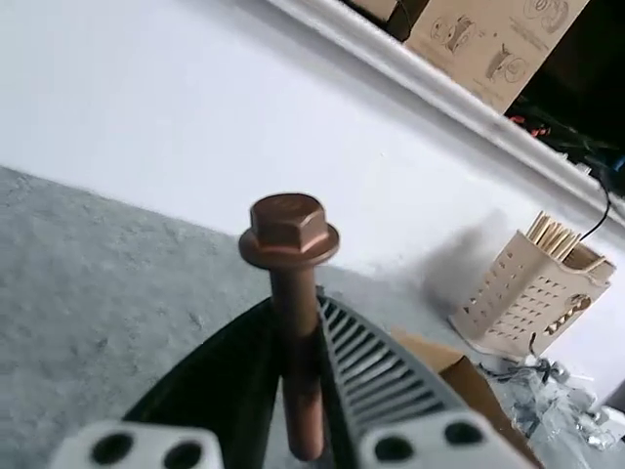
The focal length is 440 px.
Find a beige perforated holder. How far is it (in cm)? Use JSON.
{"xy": [530, 293], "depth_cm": 53.5}
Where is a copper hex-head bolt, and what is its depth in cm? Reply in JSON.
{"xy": [289, 238], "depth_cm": 10.1}
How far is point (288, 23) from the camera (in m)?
0.403
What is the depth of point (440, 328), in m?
0.579
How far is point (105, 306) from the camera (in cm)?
30.0
